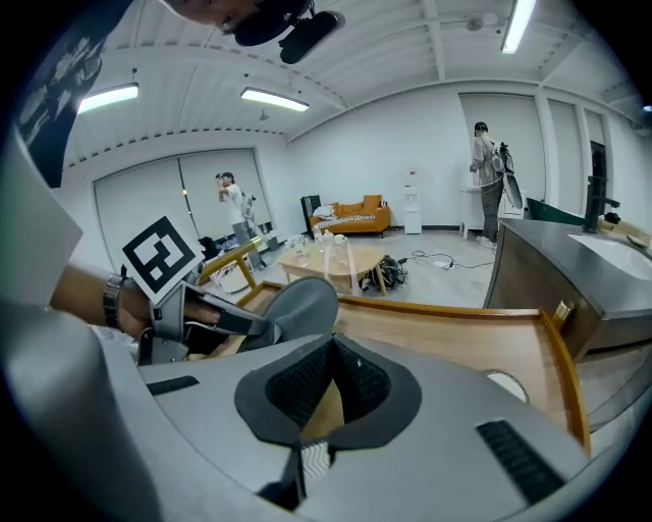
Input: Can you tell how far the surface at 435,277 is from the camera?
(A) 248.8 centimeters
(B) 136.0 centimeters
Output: B
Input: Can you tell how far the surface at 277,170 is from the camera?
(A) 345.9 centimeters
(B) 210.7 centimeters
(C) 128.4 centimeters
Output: A
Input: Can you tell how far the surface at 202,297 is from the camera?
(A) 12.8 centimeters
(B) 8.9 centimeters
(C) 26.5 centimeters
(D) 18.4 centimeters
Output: A
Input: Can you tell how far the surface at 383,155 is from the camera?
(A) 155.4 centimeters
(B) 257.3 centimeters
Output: B
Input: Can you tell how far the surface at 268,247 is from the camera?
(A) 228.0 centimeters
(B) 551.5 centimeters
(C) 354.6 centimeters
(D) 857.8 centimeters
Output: C
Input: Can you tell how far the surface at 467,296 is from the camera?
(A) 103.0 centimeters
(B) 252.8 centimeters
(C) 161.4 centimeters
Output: A
